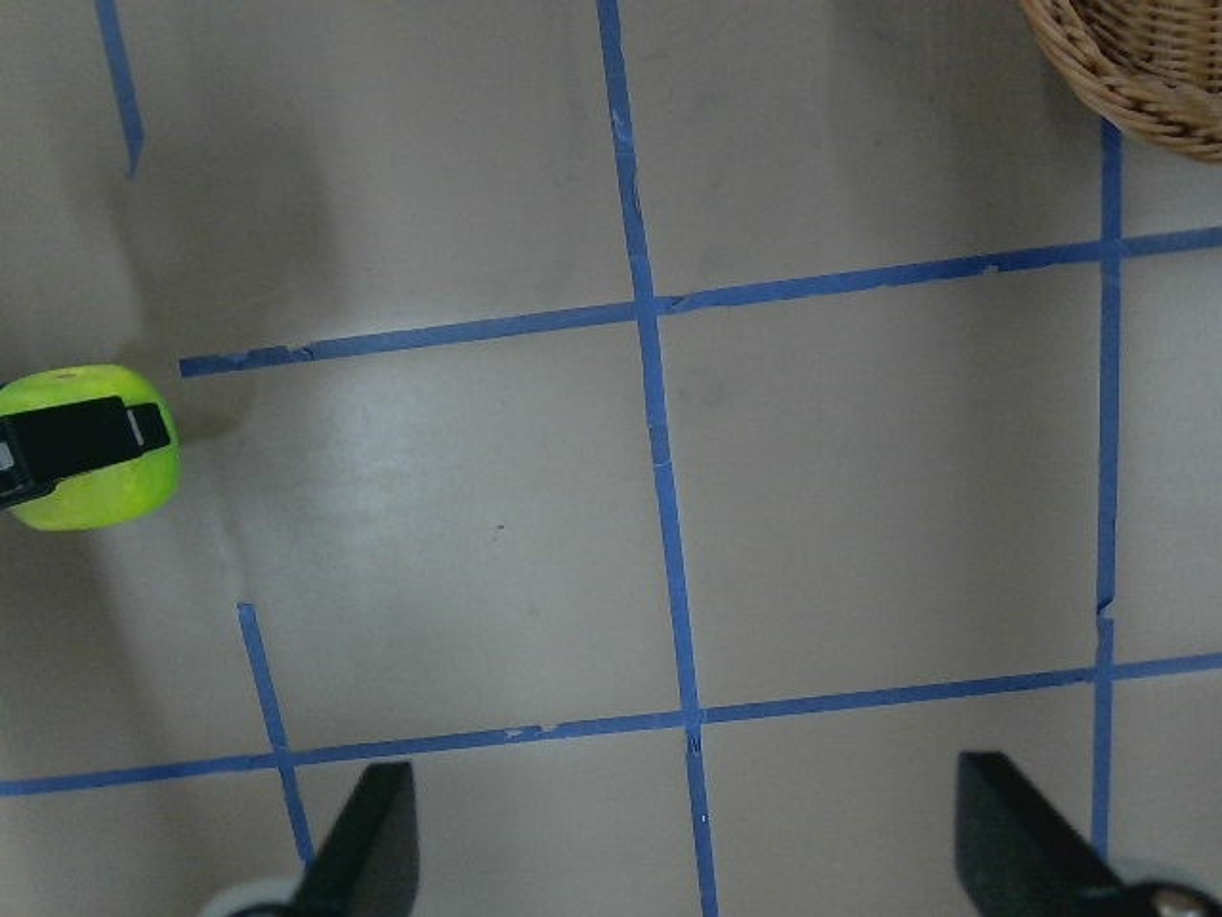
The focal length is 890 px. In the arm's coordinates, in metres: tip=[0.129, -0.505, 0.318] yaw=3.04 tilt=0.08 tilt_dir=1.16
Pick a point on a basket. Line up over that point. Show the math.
Basket: at (1138, 58)
Going straight down, the gripper lands at: (653, 452)
Offset right in the image: about 0.229 m
Offset up in the image: about 0.187 m
Image right, in the arm's axes = (cos(yaw), sin(yaw)) = (cos(3.04), sin(3.04)) = (-0.995, 0.101)
Image up, in the arm's axes = (-sin(yaw), cos(yaw)) = (-0.101, -0.995)
Move = offset right * image right + offset up * image up = 0.229 * (-0.995, 0.101) + 0.187 * (-0.101, -0.995) = (-0.247, -0.163) m
Goal = tip + move = (0.129, -0.505) + (-0.247, -0.163) = (-0.118, -0.668) m
Length of the move = sqrt((-0.247)^2 + (-0.163)^2) = 0.296 m
Lined up before moving (within 0.02 m)? 0.296 >= 0.02, so no
